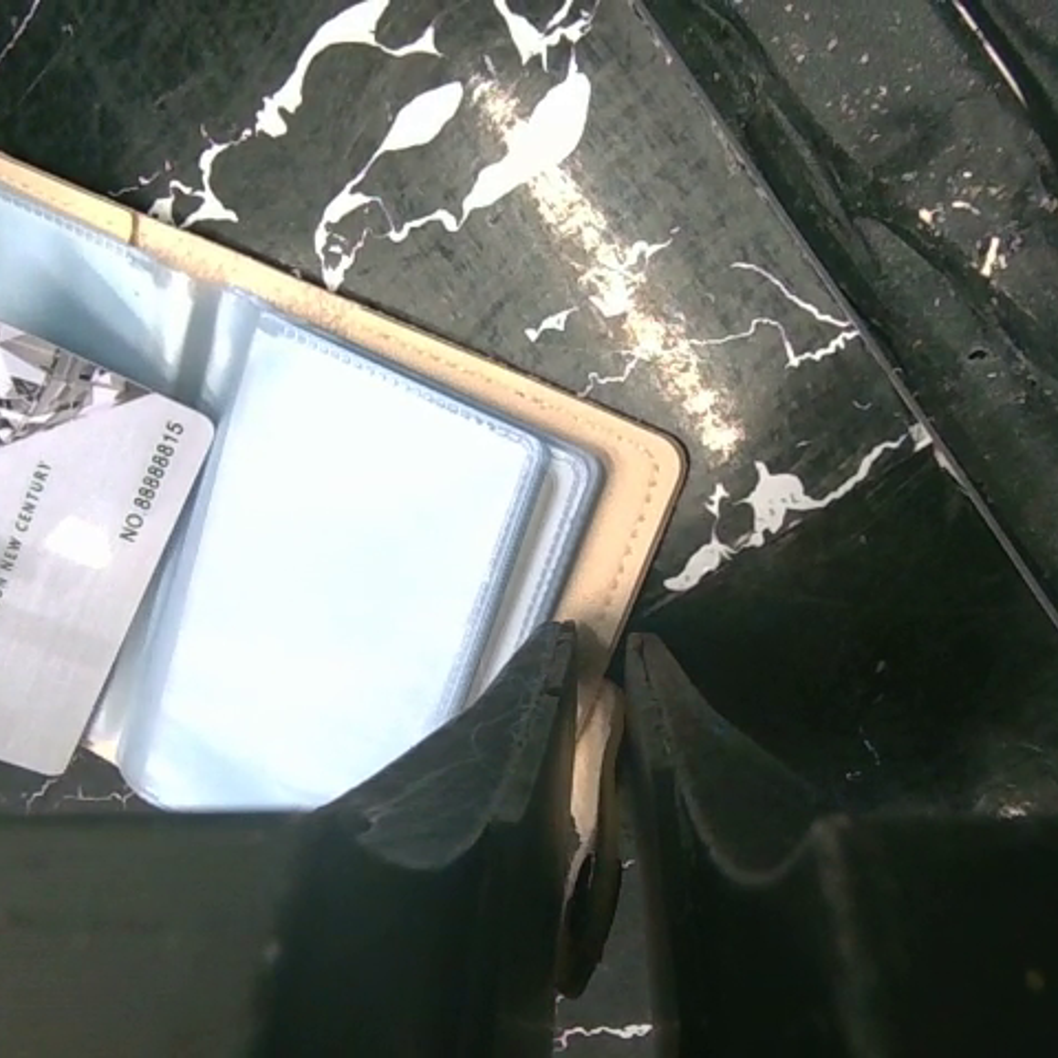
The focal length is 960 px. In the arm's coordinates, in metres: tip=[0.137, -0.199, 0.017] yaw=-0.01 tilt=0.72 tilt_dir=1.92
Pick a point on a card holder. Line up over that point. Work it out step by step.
Card holder: pixel (631, 474)
Where the gripper would land: (603, 643)
Error right in the image ≈ 0.005 m
Error up in the image ≈ 0.027 m
Image right, in the arm's axes = (cos(yaw), sin(yaw)) = (cos(-0.01), sin(-0.01)) = (1.000, -0.010)
Image up, in the arm's axes = (-sin(yaw), cos(yaw)) = (0.010, 1.000)
Move = error right * image right + error up * image up = 0.005 * (1.000, -0.010) + 0.027 * (0.010, 1.000) = (0.005, 0.027) m
New position = tip + move = (0.137, -0.199) + (0.005, 0.027) = (0.142, -0.172) m
Length of the move = sqrt(0.005^2 + 0.027^2) = 0.027 m
Lined up before the move (within 0.02 m)? 0.027 >= 0.02, so no
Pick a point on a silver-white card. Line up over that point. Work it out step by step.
Silver-white card: pixel (25, 574)
Where the gripper would land: (603, 643)
Error right in the image ≈ -0.101 m
Error up in the image ≈ 0.007 m
Image right, in the arm's axes = (cos(yaw), sin(yaw)) = (cos(-0.01), sin(-0.01)) = (1.000, -0.010)
Image up, in the arm's axes = (-sin(yaw), cos(yaw)) = (0.010, 1.000)
Move = error right * image right + error up * image up = -0.101 * (1.000, -0.010) + 0.007 * (0.010, 1.000) = (-0.101, 0.008) m
New position = tip + move = (0.137, -0.199) + (-0.101, 0.008) = (0.036, -0.191) m
Length of the move = sqrt((-0.101)^2 + 0.008^2) = 0.101 m
Lined up before the move (within 0.02 m)? 0.101 >= 0.02, so no
